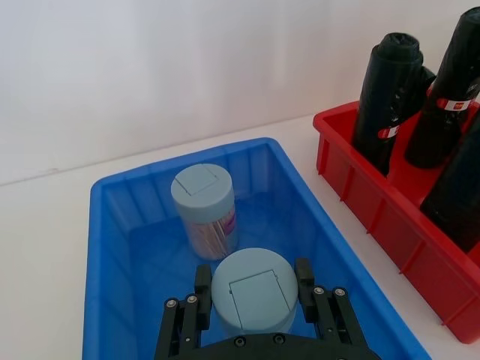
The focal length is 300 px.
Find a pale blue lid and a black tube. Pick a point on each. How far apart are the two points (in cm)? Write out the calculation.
Pale blue lid: at (202, 190), depth ~ 22.4 cm
Black tube: at (397, 80), depth ~ 22.3 cm
Difference across the image ~ 17.0 cm
Depth difference = 22.4 - 22.3 = 0.1 cm
Distance = sqrt(difference across the image**2 + depth difference**2) = sqrt(17.0**2 + 0.1**2) = 17.0 cm
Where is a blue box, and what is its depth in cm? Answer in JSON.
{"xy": [142, 262], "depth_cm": 27.1}
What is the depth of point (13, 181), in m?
0.36
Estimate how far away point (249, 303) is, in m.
0.16
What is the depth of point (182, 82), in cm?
34.9
